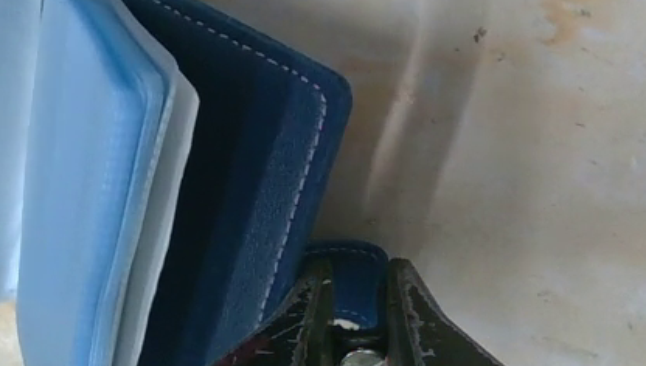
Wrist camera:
Input: How far off is pixel (107, 349) from whoever took this picture in m? Digits only.
Output: 0.149
Input: Is the camera closer to pixel (208, 93) than to pixel (572, 50)? Answer yes or no.
Output: no
Input: At what distance from the camera does pixel (475, 202) appear in m? Digits only.
Output: 0.143
Input: What is the true 3D distance from pixel (185, 296) to pixel (475, 202) in m? Digits only.
Output: 0.074
